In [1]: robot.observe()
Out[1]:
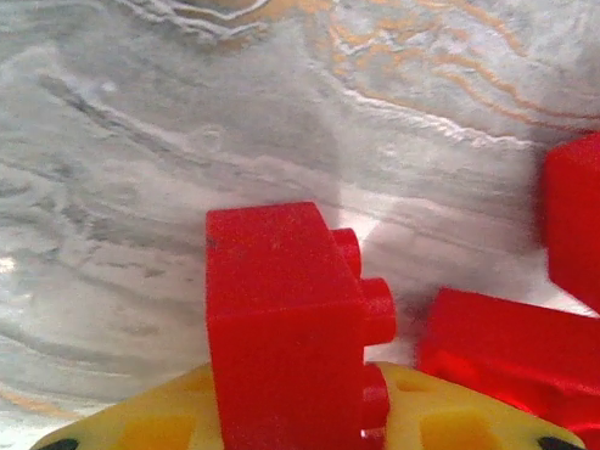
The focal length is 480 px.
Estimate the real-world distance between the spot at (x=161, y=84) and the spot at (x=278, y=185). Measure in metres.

Around 0.026 m.

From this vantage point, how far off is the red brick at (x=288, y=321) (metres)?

Around 0.058 m.

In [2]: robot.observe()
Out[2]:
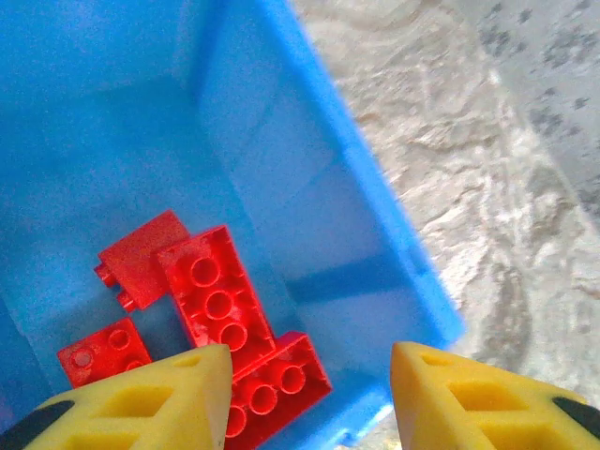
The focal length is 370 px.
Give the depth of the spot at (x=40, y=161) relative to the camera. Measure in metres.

Around 0.188 m.

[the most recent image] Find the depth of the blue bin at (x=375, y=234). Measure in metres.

Around 0.137 m.

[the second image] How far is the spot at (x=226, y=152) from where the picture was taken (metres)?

Around 0.216 m.

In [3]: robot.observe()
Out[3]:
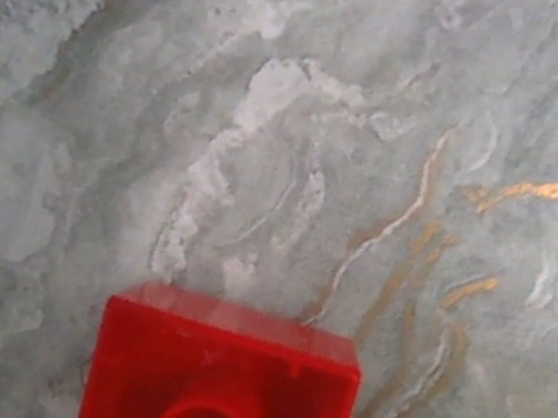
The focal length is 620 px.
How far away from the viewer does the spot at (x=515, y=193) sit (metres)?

Around 0.093 m.

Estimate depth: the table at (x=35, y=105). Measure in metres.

Around 0.097 m.

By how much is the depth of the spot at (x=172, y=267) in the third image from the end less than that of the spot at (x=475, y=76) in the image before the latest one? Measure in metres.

0.275 m.

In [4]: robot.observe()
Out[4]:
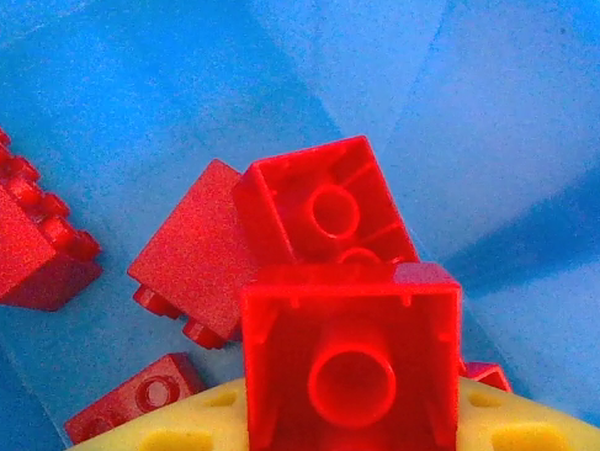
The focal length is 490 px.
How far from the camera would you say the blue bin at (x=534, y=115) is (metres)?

Around 0.080 m.

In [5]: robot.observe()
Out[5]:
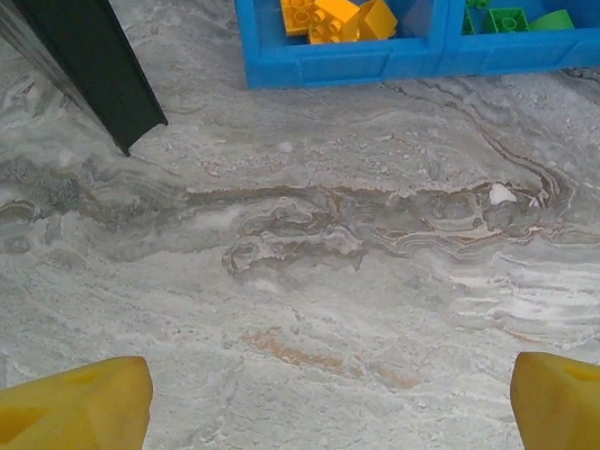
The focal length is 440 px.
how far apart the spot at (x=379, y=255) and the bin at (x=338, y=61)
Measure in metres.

Around 0.151 m.

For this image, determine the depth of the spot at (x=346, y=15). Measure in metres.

Around 0.327 m.

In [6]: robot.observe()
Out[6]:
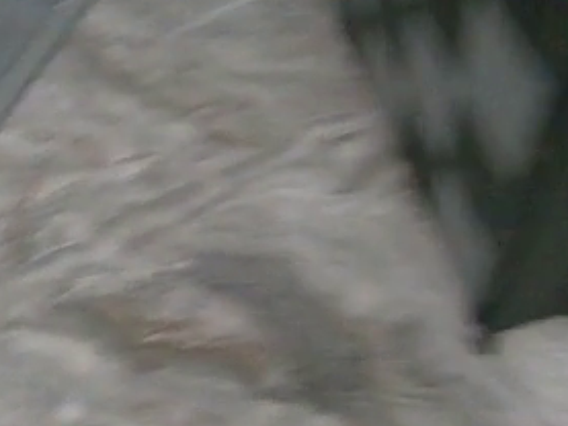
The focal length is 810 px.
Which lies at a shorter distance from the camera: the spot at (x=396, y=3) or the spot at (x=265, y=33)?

The spot at (x=396, y=3).

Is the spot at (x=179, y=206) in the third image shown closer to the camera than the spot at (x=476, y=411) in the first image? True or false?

False.

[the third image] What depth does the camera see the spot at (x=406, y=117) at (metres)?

Around 0.094 m.

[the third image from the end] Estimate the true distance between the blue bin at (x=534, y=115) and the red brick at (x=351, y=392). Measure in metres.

Around 0.055 m.

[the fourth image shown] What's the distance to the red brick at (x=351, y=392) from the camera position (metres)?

Around 0.064 m.

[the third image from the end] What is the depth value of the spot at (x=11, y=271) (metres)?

Around 0.129 m.

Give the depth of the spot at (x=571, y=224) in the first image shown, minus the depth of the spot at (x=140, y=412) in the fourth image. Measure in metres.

-0.036 m.

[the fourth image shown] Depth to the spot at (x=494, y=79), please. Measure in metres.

Around 0.084 m.

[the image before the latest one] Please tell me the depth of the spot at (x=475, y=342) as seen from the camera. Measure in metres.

Around 0.311 m.

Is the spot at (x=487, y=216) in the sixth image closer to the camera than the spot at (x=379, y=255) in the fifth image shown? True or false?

True.

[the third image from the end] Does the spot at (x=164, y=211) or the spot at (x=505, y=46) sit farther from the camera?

The spot at (x=164, y=211).

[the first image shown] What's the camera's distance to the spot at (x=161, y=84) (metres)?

Around 0.072 m.

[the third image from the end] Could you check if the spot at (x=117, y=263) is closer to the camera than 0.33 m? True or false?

True.

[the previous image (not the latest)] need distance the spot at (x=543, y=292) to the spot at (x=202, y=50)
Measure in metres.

Around 0.350 m.

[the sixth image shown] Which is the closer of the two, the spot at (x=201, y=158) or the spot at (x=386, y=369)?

The spot at (x=386, y=369).

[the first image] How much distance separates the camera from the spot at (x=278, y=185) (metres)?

Around 0.084 m.

